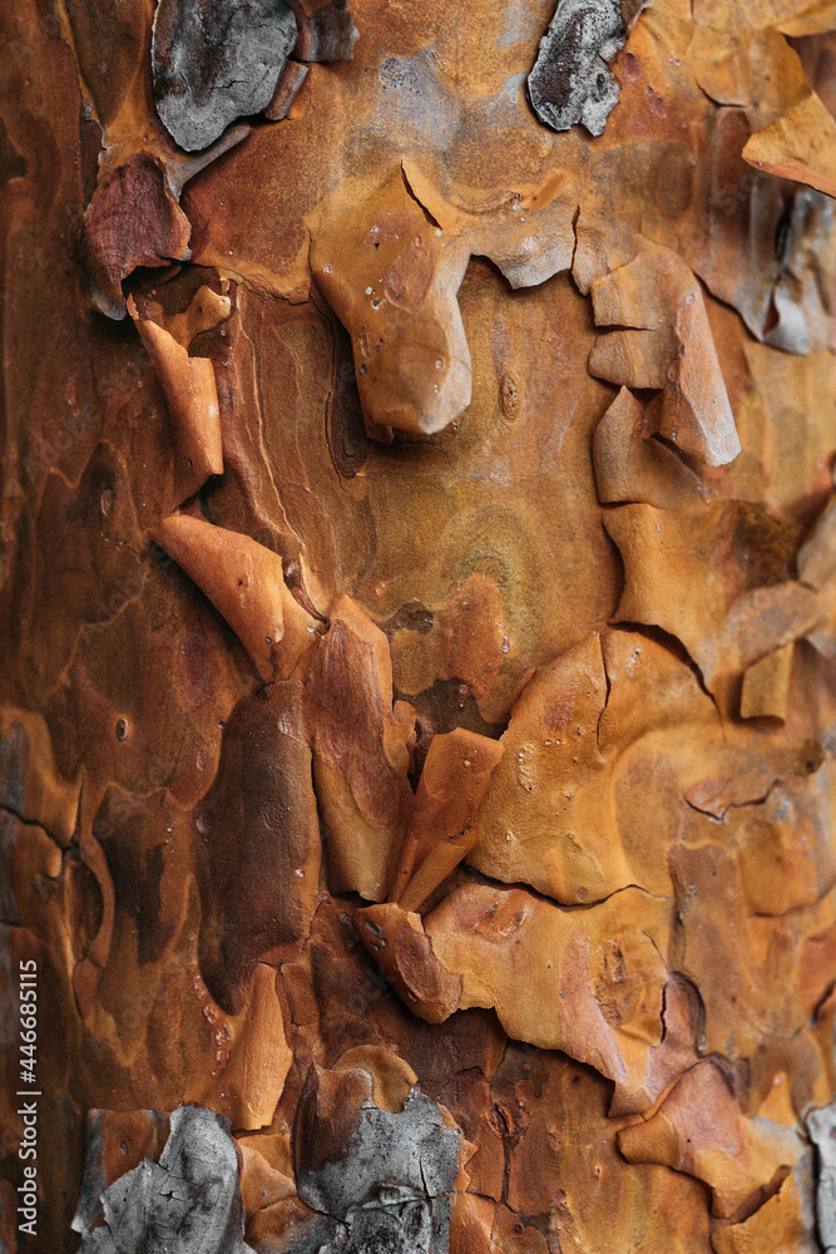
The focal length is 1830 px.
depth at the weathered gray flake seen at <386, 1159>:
267 millimetres
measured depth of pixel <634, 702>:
282 millimetres
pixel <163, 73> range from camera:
277 millimetres
